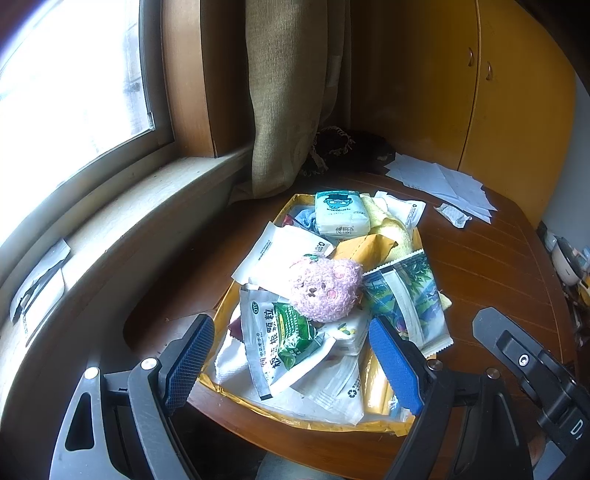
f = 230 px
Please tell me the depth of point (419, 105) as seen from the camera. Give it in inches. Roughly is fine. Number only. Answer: 19
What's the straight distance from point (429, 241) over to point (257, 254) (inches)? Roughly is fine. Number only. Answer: 11
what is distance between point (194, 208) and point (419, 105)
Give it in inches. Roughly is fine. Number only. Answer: 27
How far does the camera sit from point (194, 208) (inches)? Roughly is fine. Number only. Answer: 13
